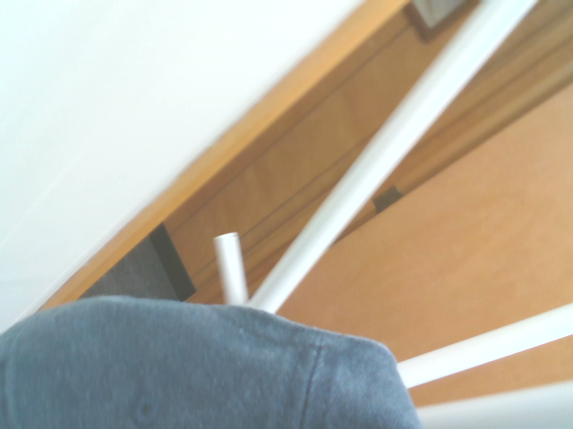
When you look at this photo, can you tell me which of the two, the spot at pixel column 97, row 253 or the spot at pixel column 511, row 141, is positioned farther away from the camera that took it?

the spot at pixel column 511, row 141

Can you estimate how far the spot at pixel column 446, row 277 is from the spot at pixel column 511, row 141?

about 0.41 m

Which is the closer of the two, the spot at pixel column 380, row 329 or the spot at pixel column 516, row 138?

the spot at pixel column 516, row 138

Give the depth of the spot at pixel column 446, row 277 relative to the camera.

about 1.56 m

